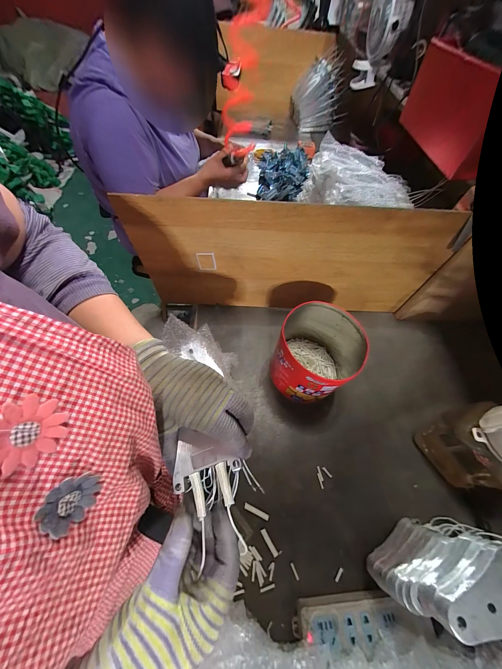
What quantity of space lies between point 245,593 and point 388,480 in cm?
29.9

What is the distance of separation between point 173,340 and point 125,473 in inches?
8.48

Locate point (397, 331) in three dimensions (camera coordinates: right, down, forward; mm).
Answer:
(381, -8, 613)

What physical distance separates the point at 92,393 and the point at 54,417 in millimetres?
24

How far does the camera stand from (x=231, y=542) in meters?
0.213

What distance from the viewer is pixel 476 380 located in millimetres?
532

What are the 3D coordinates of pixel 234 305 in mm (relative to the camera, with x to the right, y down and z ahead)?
(-42, -75, 608)

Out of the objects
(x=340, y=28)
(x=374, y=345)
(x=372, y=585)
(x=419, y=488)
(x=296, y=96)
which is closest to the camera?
(x=372, y=585)

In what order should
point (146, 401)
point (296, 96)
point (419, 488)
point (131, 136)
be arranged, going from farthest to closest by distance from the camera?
point (296, 96) > point (131, 136) > point (419, 488) > point (146, 401)

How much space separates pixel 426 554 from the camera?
30.9 centimetres

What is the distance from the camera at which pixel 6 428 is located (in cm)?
12.2

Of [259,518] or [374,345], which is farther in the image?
[374,345]

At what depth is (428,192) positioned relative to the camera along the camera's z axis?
1.651 feet

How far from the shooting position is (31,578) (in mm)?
127

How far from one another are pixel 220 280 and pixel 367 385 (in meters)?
0.411

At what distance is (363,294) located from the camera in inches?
22.25

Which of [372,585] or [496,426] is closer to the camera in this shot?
[496,426]

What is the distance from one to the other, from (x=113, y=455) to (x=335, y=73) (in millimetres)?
1561

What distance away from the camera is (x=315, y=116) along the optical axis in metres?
1.109

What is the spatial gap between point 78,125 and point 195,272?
0.583 m

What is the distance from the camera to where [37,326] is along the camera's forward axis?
139 mm

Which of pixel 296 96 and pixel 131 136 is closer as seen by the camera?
pixel 131 136

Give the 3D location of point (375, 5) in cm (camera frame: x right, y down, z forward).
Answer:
(36.7, -96.7, 69.1)
